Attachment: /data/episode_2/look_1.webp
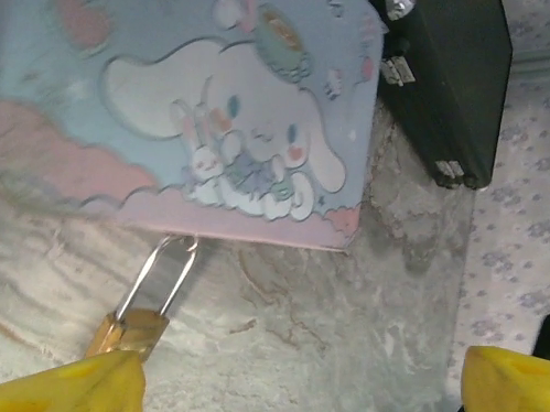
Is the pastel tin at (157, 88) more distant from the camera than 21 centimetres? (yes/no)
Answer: No
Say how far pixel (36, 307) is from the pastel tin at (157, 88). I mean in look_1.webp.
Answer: About 11.1 centimetres
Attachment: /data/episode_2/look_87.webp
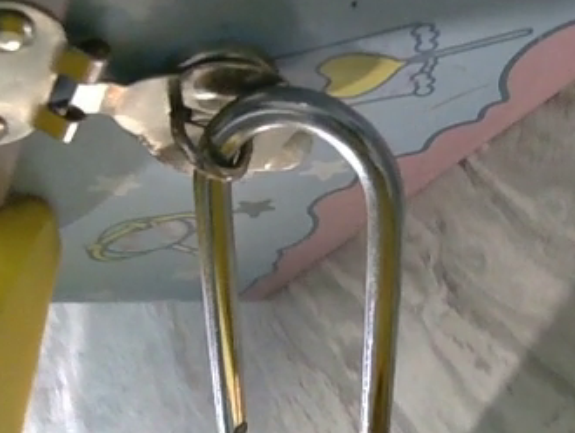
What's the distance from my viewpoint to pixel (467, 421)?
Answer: About 9.9 centimetres
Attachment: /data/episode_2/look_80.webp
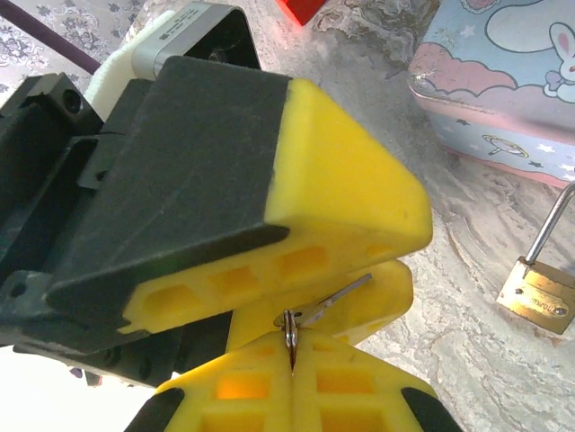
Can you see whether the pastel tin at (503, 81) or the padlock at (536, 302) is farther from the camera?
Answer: The padlock
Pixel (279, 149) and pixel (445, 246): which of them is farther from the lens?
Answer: Pixel (445, 246)
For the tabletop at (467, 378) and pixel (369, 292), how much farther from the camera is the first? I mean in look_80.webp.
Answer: About 7.2 centimetres
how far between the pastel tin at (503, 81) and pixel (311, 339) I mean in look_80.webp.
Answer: About 12.9 centimetres
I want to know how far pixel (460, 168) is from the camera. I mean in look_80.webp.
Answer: About 21.2 centimetres
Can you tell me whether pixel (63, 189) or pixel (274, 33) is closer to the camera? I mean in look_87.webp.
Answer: Pixel (274, 33)
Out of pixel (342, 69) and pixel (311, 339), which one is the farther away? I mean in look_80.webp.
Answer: Pixel (342, 69)
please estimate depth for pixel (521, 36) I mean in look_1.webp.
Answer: About 69.1 centimetres
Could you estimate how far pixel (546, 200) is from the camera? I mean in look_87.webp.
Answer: About 8.9 centimetres
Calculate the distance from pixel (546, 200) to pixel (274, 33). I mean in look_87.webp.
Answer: About 4.2 centimetres
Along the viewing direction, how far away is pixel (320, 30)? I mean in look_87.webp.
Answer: About 7.4 centimetres
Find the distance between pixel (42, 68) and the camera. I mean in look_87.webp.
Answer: About 7.1 centimetres
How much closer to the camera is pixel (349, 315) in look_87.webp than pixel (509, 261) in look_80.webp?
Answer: 5.8 centimetres
